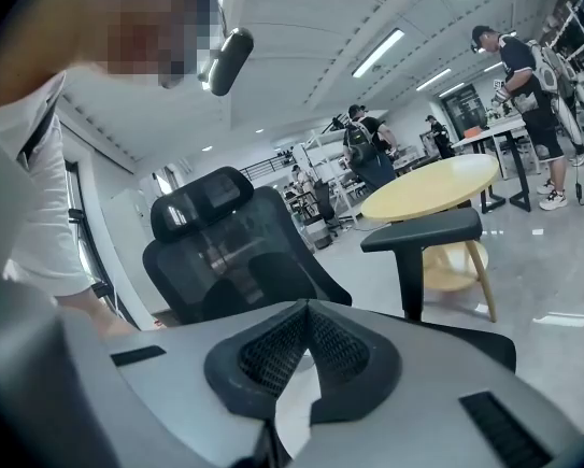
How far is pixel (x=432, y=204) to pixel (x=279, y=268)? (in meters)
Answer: 0.475 m
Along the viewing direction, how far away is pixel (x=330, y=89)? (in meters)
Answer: 2.656 m
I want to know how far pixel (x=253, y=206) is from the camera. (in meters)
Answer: 0.551 m
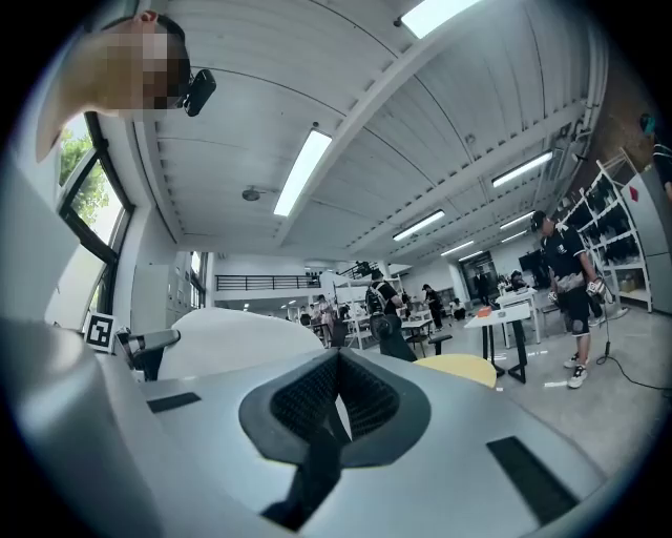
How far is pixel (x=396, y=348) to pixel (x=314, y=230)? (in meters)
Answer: 2.585 m
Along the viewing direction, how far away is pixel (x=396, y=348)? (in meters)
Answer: 1.235 m
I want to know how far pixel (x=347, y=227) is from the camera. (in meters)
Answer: 3.198 m
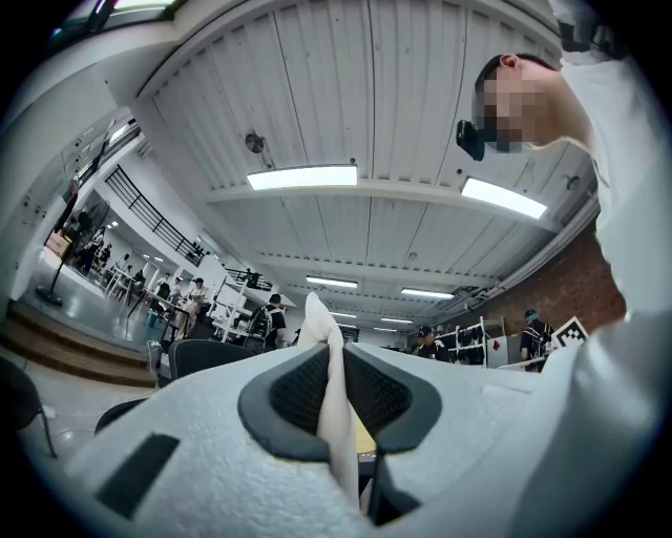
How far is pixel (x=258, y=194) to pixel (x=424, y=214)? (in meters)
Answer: 2.178 m
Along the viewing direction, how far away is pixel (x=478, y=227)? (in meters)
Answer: 1.793 m
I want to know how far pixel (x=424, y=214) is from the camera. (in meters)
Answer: 1.884 m
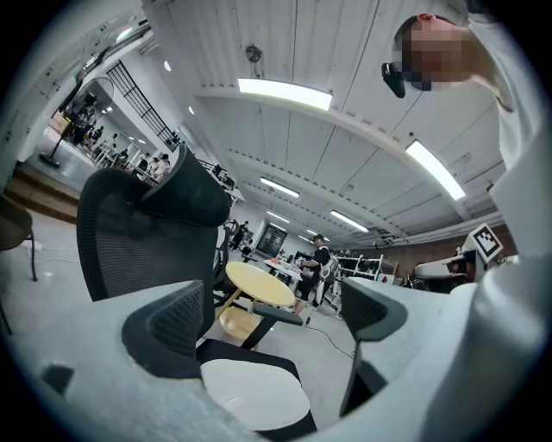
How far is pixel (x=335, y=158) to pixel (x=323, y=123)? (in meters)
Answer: 0.710 m
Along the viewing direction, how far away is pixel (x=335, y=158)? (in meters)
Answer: 2.117 m
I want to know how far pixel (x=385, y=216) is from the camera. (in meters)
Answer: 2.735 m
